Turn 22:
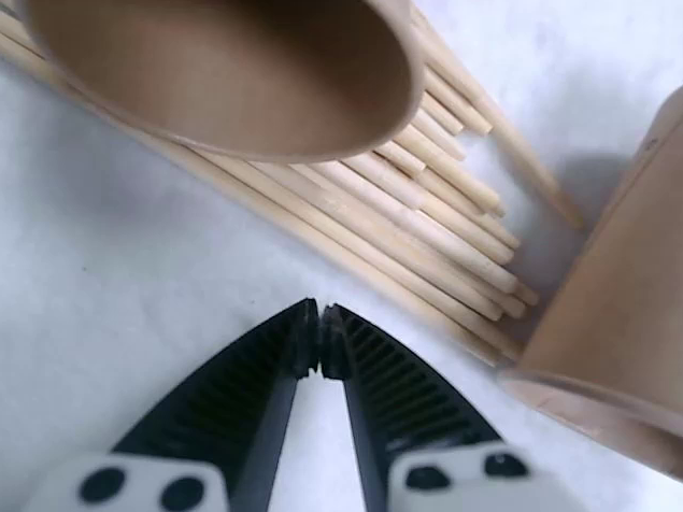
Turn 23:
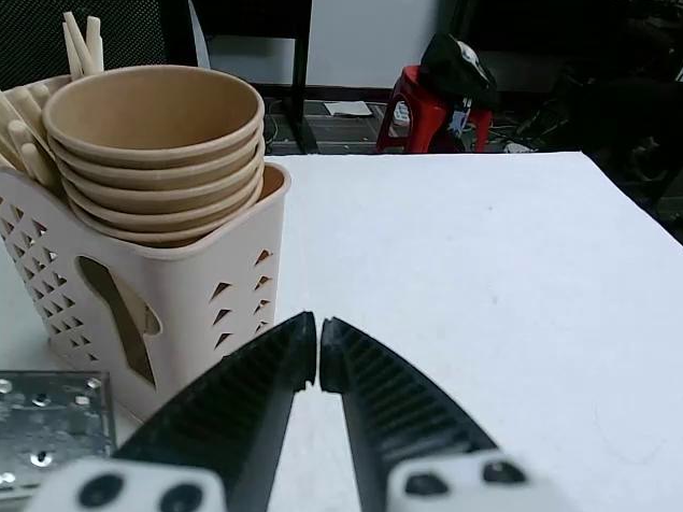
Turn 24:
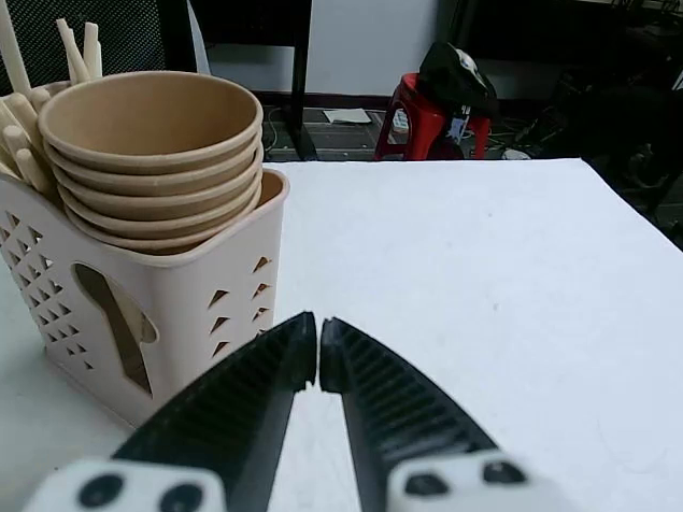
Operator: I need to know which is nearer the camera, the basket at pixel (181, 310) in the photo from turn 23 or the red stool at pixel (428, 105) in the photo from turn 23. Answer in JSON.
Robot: {"result": "basket"}
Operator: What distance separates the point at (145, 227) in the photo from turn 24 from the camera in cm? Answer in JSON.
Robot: {"result_cm": 15.5}
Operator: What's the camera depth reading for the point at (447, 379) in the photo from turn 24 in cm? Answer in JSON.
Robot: {"result_cm": 31.8}
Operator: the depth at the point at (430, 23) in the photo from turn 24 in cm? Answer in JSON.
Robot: {"result_cm": 154.3}
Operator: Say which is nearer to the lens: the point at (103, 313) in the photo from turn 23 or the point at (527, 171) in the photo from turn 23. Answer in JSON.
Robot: {"result": "point at (103, 313) in the photo from turn 23"}
